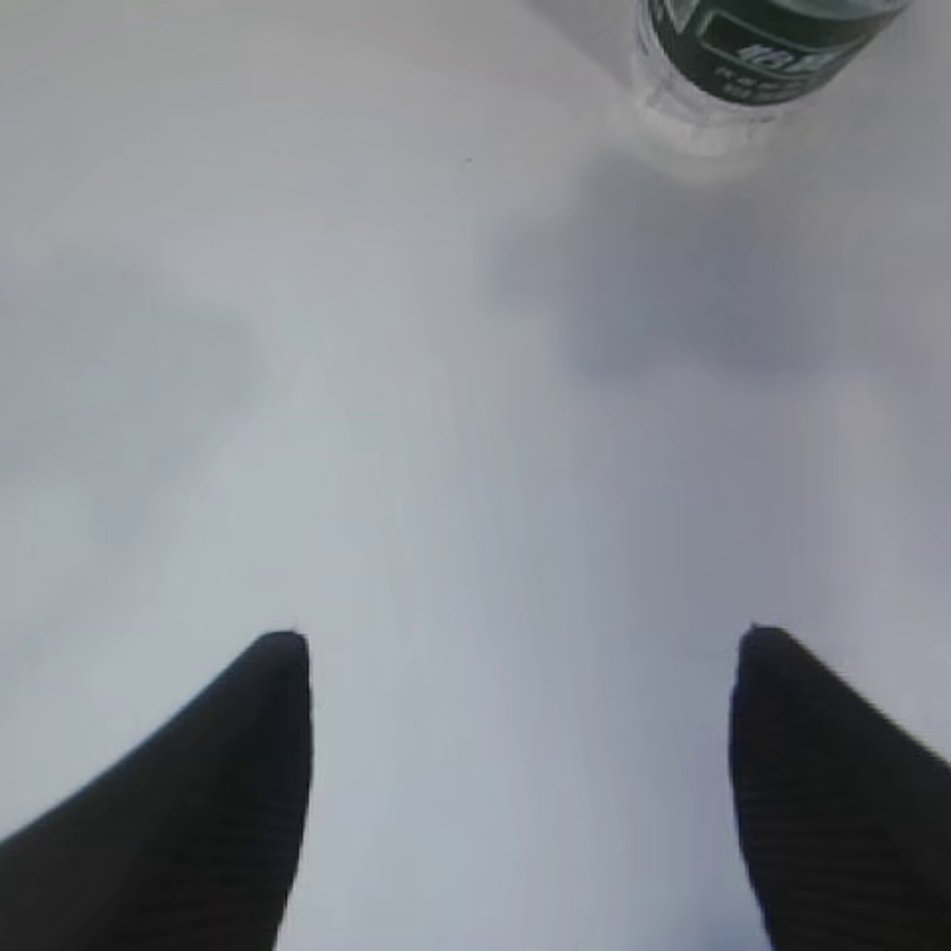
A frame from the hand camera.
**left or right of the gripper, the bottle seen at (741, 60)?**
right

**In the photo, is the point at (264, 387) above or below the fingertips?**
above

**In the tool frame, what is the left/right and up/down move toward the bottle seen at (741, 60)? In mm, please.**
right by 51, up by 74

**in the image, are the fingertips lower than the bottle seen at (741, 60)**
yes

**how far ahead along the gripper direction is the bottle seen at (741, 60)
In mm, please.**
140

